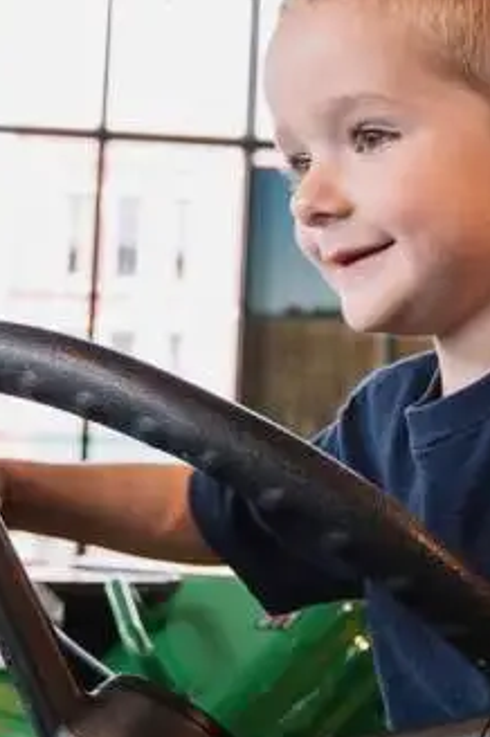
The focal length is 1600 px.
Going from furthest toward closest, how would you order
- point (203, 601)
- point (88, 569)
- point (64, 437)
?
point (64, 437) → point (88, 569) → point (203, 601)

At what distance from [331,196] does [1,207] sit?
6132mm

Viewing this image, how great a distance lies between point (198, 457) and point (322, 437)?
505mm

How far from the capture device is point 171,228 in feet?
22.6

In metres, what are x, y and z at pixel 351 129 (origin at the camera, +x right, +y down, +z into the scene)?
(0.06, -0.13, 0.86)

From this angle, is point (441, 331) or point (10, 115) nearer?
point (441, 331)

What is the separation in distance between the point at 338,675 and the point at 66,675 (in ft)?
2.73

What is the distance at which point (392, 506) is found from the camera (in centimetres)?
61

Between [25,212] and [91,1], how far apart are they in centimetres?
93

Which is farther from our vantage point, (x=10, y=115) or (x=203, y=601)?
(x=10, y=115)

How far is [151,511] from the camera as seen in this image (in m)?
1.10

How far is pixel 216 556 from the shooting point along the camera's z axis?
1.10 meters

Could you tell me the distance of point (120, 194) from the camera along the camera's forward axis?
268 inches

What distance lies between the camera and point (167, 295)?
6.84 m

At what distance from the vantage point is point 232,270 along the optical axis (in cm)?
691

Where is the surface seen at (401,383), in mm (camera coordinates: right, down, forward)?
(106, 10, 1083)

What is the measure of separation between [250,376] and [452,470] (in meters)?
6.01

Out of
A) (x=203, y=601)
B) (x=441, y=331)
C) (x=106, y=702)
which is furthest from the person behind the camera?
(x=203, y=601)

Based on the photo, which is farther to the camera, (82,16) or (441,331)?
(82,16)

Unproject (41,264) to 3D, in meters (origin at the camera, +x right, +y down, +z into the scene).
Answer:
(-0.85, -0.43, 6.74)

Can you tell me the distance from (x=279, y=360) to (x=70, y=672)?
20.3ft

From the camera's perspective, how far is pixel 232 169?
22.6 feet

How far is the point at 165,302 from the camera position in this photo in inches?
269
